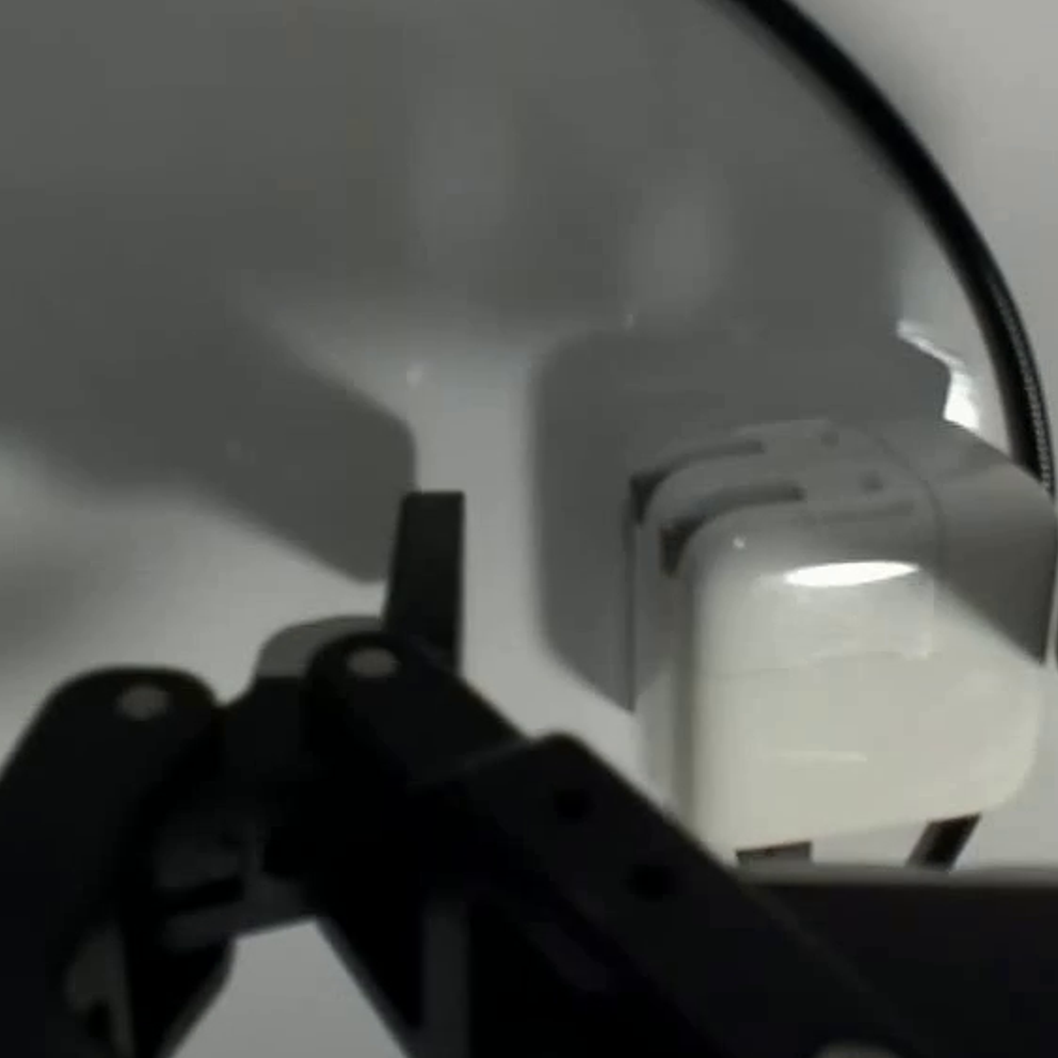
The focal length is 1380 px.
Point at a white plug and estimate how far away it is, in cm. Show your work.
Position in the image: (840, 552)
Opposite edges: (635, 635), (1043, 635)
Apparent size = 1043 - 635 = 408 px
Actual size ≈ 4.9 cm
Depth = focal length · actual size / apparent size = 1380 · 4.9 / 408 = 16.6 cm
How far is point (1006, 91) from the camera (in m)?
0.172
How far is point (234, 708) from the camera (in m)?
0.121
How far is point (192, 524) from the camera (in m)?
0.172
